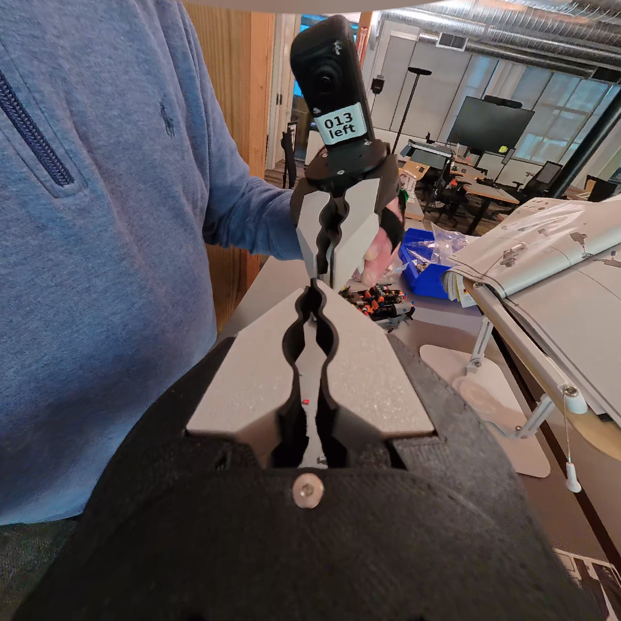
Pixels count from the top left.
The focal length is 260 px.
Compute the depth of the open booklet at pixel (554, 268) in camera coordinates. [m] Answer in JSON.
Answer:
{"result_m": 0.350}
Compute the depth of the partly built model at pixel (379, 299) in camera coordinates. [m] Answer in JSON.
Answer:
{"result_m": 0.568}
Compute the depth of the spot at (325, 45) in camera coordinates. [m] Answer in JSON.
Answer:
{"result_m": 0.169}
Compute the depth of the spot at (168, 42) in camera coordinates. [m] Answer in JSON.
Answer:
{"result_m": 0.254}
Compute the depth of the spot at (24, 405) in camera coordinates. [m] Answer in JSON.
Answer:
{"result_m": 0.193}
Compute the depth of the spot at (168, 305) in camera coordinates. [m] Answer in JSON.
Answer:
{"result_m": 0.289}
